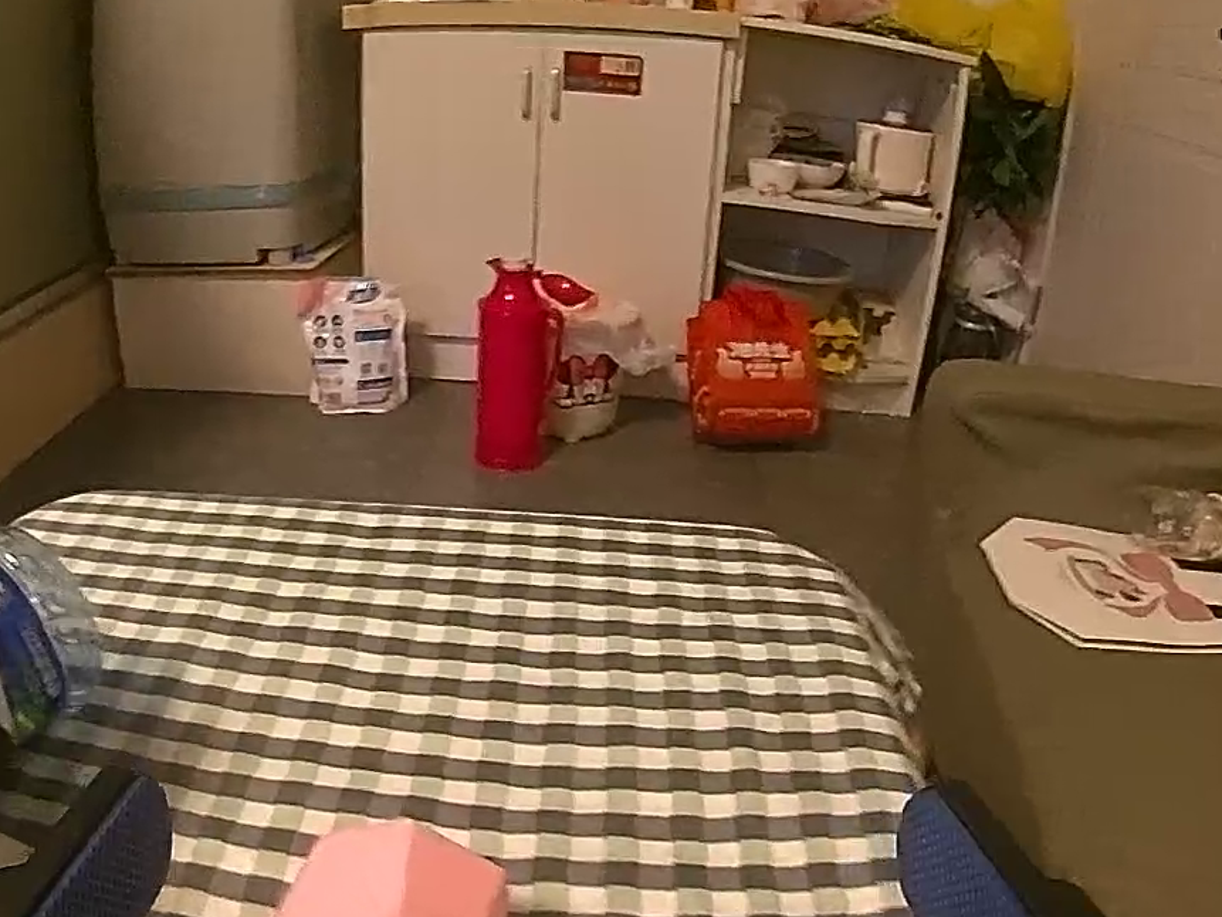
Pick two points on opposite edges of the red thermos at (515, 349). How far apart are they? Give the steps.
True span: about 35.9 cm
Edges: (503, 472), (524, 264)
Span in pixels = sqrt((524 - 503)^2 + (472 - 264)^2) = 209 px
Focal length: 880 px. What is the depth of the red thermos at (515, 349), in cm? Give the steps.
Depth = focal length * true span / span in pixels = 880 * 35.9 / 209 = 151.2 cm
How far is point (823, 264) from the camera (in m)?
1.781
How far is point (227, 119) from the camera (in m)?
1.480
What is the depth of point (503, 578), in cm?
35.6
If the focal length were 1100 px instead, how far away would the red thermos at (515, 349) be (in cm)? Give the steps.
Depth = focal length * true span / span in pixels = 1100 * 35.9 / 209 = 188.9 cm
